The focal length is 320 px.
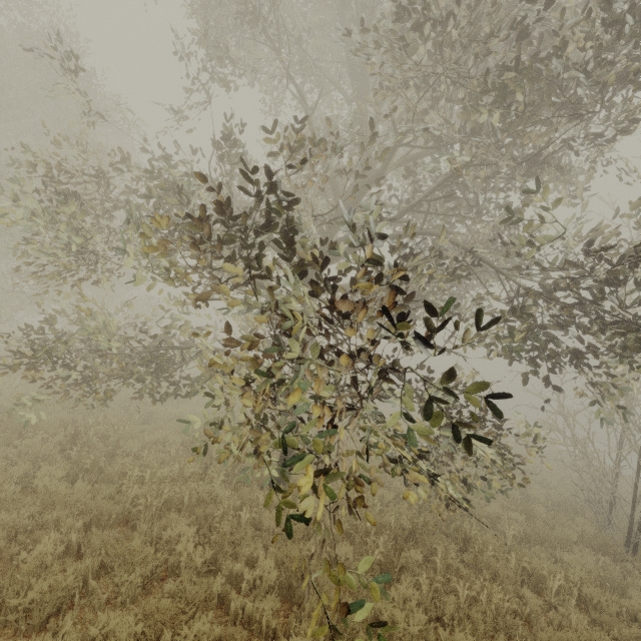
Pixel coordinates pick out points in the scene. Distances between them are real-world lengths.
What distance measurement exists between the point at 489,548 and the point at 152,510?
6814mm

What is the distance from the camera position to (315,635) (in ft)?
8.70

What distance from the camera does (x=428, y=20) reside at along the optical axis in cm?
447

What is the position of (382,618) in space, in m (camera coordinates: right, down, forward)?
(0.87, 4.19, 4.50)

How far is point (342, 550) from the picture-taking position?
580cm

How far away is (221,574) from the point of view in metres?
4.88

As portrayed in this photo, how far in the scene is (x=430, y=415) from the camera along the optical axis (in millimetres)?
2727

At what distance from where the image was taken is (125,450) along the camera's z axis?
8.22 meters

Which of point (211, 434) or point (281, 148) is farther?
point (281, 148)

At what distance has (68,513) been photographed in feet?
17.4

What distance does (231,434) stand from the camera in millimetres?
4711

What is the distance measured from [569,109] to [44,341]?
11.8 metres

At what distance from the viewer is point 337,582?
2758mm

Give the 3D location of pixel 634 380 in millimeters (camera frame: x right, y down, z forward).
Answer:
(6001, 1139, 6125)

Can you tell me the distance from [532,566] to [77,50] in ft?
73.9

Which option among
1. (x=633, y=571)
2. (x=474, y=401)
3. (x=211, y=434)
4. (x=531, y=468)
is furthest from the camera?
(x=531, y=468)

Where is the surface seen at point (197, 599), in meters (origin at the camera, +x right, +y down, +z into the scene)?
(-1.60, 3.64, 4.18)

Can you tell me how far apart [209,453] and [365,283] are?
8498mm

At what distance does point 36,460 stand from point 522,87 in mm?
10903

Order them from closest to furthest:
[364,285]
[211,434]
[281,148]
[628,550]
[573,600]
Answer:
[364,285], [211,434], [281,148], [573,600], [628,550]

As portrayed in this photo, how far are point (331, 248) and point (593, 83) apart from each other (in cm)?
377

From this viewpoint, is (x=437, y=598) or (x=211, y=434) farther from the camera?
(x=437, y=598)
